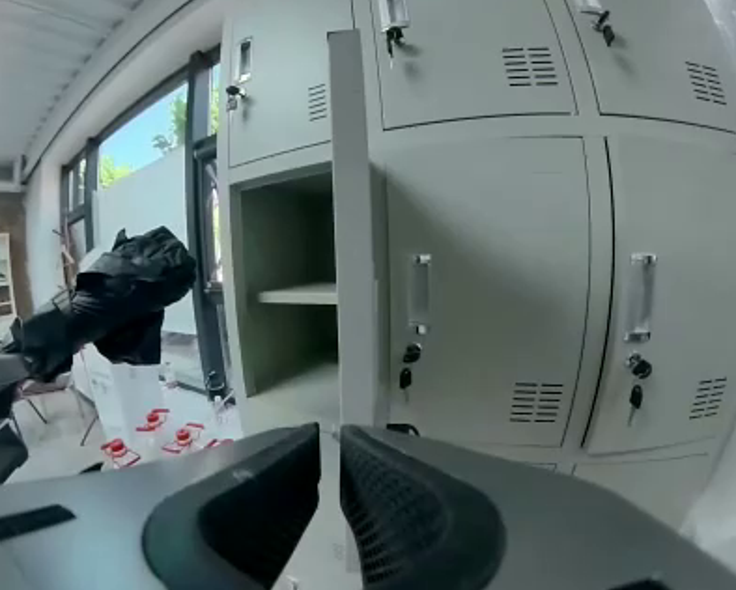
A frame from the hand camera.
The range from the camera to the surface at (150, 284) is 24.1 cm.
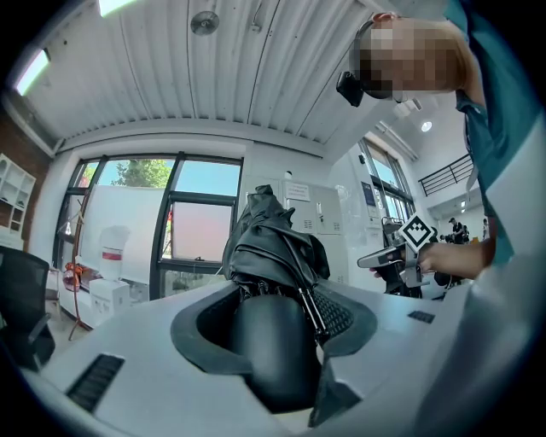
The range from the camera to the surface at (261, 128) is 169.7 cm.
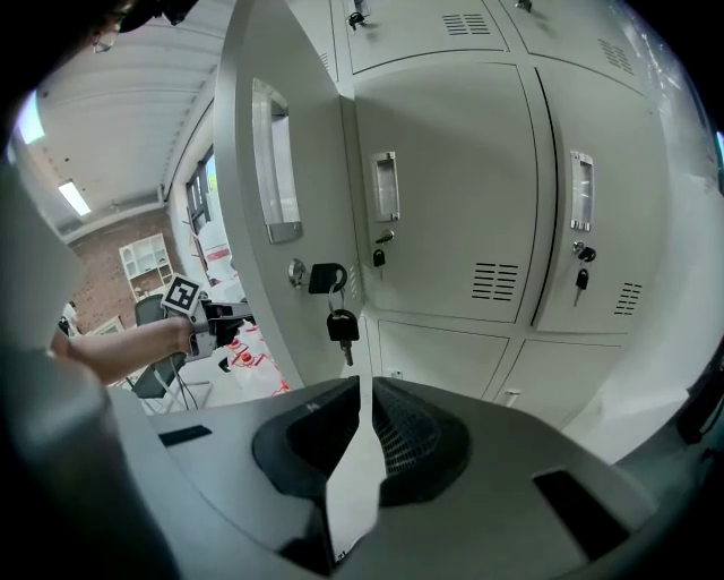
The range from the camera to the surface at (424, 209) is 24.4 cm.
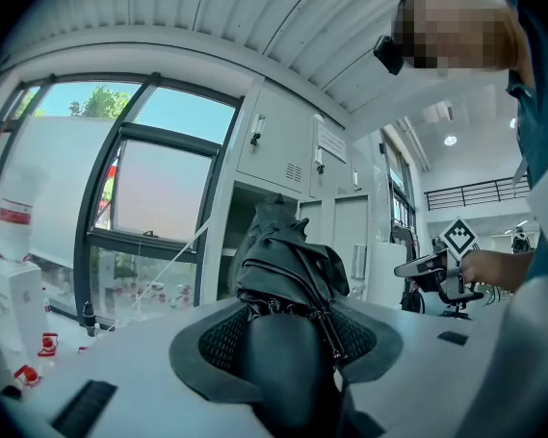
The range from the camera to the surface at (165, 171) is 106.1 cm.
